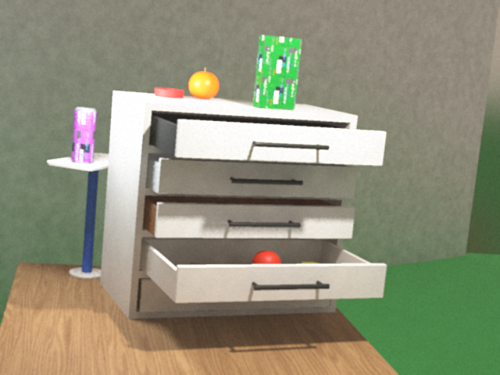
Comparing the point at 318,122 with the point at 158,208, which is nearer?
the point at 158,208

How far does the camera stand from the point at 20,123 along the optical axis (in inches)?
176.43

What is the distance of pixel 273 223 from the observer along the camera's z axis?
76.22 inches

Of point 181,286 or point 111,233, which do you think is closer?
point 181,286

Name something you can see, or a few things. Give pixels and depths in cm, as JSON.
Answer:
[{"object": "box", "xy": [276, 73], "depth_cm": 203.5}]

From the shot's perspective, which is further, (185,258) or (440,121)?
(440,121)

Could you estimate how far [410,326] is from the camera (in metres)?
5.146

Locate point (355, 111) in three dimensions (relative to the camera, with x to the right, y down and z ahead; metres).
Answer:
(0.719, -0.521, 6.056)

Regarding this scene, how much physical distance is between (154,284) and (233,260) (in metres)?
0.217

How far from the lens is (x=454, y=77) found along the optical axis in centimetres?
669.4

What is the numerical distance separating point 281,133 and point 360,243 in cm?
459.2

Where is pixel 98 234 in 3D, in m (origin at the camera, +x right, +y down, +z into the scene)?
(-0.841, 0.262, 4.898)

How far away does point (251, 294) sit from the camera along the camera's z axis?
5.914 ft

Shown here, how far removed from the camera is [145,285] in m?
1.959

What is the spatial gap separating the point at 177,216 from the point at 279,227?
241mm

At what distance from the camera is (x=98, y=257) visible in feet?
16.158

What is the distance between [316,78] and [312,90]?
0.084m

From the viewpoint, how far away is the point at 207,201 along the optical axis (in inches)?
87.15
